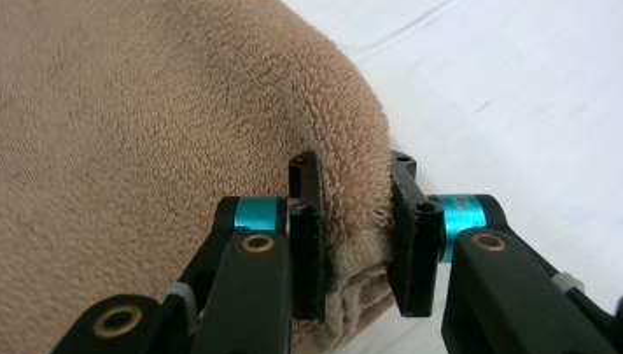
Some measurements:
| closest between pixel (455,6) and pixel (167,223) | pixel (167,223) |
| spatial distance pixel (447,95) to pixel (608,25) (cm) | 9.0 |
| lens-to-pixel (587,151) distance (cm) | 16.0 |
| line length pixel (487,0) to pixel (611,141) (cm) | 9.4 |
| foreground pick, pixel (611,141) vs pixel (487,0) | pixel (611,141) |
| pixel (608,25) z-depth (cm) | 18.4 |
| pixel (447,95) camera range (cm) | 17.8 |
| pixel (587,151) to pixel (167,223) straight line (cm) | 17.7 |
